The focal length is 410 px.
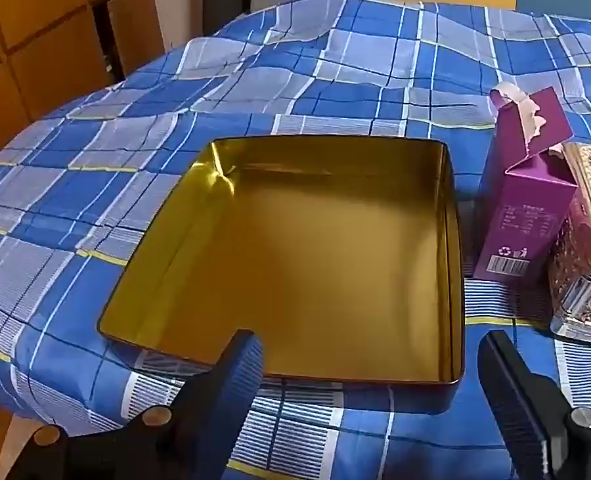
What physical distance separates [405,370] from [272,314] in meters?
0.121

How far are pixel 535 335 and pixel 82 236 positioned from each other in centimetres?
49.9

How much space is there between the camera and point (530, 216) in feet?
0.861

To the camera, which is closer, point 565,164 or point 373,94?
point 565,164

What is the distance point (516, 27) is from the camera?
30.43 inches

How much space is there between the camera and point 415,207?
406mm

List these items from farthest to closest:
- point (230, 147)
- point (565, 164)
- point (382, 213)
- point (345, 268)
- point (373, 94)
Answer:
point (373, 94) > point (230, 147) > point (382, 213) > point (345, 268) > point (565, 164)

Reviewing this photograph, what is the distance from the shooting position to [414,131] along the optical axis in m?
0.504

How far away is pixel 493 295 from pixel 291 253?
190mm

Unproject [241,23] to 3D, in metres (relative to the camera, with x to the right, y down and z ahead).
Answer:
(-0.151, -0.521, 0.879)

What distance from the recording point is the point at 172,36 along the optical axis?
143.7 cm

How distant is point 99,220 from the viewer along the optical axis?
1.548 feet

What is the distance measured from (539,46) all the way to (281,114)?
62.0 cm

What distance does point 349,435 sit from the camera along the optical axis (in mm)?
259

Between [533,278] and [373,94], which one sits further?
[373,94]

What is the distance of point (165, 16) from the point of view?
1.376 meters

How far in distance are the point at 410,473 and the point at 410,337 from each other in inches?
4.32

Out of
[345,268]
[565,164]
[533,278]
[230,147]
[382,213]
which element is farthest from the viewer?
[230,147]

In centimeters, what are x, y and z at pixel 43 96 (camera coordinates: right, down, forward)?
(-71.2, -37.4, 90.1)

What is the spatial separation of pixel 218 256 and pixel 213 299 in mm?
53

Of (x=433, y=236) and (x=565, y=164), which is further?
(x=433, y=236)

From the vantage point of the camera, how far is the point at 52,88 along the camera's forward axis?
92.9 centimetres

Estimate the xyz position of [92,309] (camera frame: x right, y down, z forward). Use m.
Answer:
(-0.208, 0.070, 0.370)
